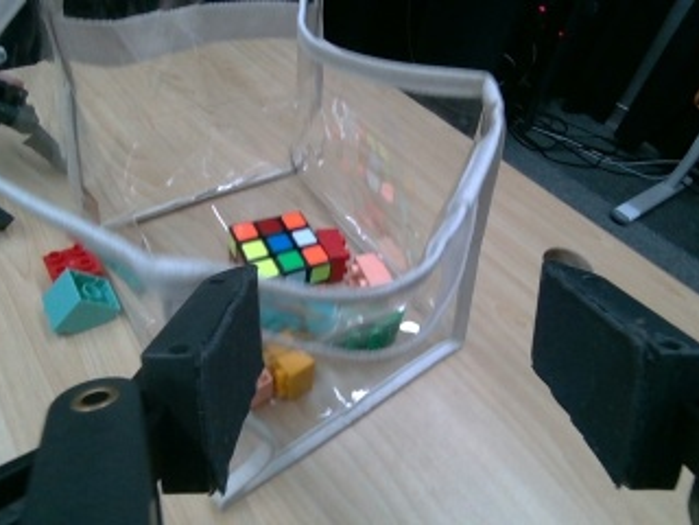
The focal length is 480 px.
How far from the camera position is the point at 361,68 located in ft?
0.737

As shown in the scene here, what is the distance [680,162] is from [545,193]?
61.99 inches

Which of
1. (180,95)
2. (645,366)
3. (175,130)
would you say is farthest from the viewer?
(180,95)

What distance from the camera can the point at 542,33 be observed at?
1.798m

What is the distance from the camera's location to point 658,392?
6.5 cm

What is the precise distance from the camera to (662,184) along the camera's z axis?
67.83 inches

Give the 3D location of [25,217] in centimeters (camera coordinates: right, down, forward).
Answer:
(-26.4, -3.7, 38.9)

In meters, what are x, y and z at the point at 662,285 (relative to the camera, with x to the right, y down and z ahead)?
(0.299, 0.022, 0.446)

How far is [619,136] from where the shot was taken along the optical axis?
1954mm

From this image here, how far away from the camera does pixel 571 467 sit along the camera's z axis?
309 mm

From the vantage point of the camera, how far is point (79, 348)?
31.7 cm

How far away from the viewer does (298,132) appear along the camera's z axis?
52.9cm

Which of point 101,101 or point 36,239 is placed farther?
point 101,101

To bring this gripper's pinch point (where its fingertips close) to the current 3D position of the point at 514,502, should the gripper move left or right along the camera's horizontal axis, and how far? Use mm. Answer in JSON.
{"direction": "right", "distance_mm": 91}

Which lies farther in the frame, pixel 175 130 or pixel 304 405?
pixel 175 130

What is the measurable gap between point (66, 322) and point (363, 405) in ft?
0.664

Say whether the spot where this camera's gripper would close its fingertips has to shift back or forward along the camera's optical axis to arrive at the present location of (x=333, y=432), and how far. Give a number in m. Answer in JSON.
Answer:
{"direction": "forward", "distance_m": 0.187}

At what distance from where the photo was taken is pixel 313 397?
1.041 ft

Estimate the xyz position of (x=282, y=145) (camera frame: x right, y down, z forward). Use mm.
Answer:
(-71, -125, 510)

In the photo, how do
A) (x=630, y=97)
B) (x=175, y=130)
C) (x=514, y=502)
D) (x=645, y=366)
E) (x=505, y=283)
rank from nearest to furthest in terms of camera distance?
(x=645, y=366)
(x=514, y=502)
(x=505, y=283)
(x=175, y=130)
(x=630, y=97)

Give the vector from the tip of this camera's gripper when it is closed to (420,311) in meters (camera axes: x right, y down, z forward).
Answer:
(0.046, 0.033, 0.267)

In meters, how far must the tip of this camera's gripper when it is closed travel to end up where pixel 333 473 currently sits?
0.212

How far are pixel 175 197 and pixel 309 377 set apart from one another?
223mm

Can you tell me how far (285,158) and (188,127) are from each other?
110 mm

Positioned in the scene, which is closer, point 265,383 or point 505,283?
point 265,383

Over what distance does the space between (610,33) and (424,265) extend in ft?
7.201
